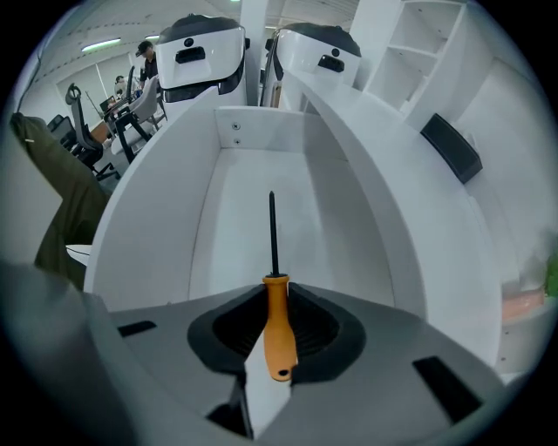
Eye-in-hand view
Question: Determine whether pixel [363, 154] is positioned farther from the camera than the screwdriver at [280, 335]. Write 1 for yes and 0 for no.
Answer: 0

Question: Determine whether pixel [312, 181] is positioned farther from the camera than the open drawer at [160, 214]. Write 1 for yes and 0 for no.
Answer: 1

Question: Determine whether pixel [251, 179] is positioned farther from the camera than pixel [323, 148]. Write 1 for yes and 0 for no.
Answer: 0

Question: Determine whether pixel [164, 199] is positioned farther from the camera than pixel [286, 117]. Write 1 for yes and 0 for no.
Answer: 0

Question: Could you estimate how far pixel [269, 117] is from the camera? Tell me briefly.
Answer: Roughly 0.189 m.

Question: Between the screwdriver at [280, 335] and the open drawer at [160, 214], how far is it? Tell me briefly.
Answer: Around 0.150 m.

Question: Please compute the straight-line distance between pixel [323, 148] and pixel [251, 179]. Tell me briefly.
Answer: Around 0.164 m, point to point.

